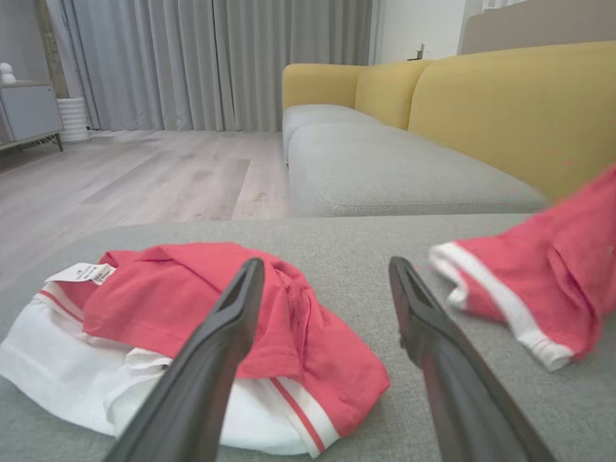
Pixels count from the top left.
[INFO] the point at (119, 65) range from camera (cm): 317
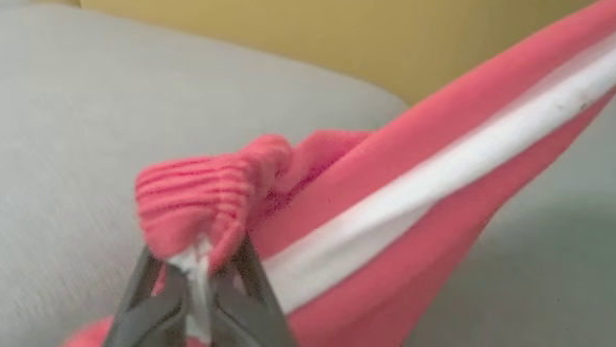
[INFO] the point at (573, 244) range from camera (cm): 34
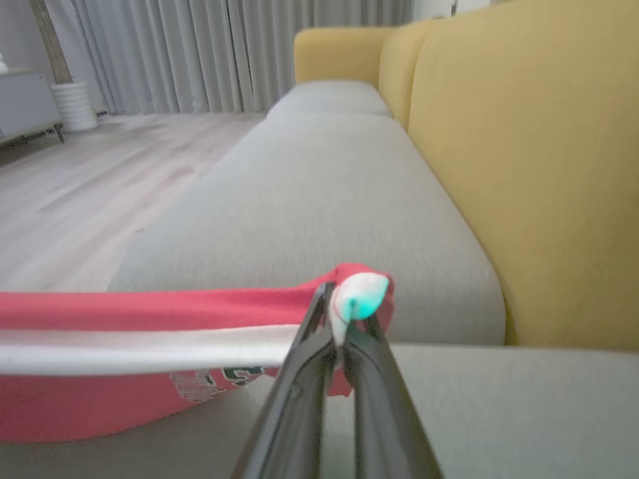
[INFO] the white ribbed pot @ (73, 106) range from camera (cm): 265
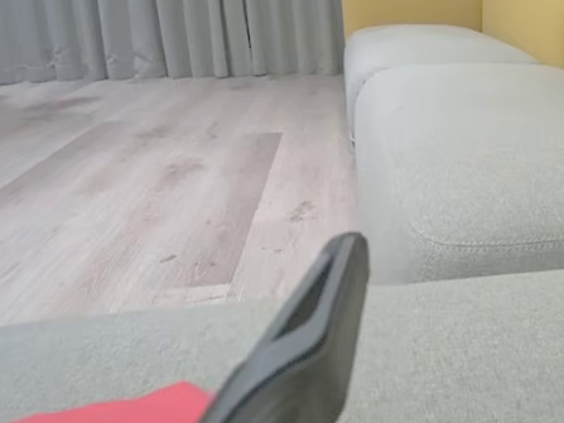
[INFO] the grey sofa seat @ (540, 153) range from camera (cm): 72
